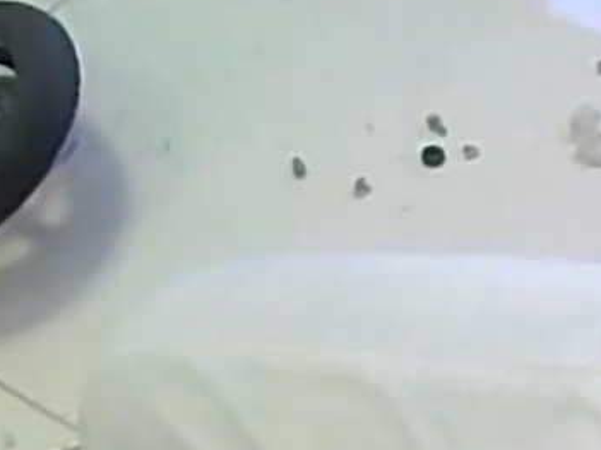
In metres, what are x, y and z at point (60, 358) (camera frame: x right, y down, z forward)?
(-0.191, 0.107, 1.035)

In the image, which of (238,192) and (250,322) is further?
(238,192)

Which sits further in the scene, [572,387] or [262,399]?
[262,399]

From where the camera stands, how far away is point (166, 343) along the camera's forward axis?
0.477m

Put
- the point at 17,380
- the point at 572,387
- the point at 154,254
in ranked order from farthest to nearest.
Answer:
the point at 154,254 > the point at 17,380 > the point at 572,387

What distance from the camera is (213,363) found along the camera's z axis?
1.509 feet

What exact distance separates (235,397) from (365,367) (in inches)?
1.85

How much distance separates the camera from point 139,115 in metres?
1.212

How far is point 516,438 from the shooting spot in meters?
0.400

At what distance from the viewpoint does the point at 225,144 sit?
1189 millimetres

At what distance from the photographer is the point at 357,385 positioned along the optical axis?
16.89 inches

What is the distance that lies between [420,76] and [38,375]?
1.535 feet

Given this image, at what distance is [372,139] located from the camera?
1.202 metres

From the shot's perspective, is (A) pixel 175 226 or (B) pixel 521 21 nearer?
(A) pixel 175 226

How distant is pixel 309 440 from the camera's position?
1.409ft

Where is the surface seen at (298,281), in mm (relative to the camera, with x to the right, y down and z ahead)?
(-1, 21, 488)

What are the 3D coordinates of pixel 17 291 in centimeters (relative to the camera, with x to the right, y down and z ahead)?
(-23.9, 5.7, 109.6)

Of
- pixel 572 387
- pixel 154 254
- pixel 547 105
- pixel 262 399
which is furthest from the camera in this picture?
pixel 547 105

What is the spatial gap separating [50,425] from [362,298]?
22.56 inches

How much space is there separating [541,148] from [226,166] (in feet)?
0.899

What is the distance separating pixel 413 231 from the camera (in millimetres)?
1165

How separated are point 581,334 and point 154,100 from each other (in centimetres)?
85.6

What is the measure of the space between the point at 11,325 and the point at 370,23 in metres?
0.459
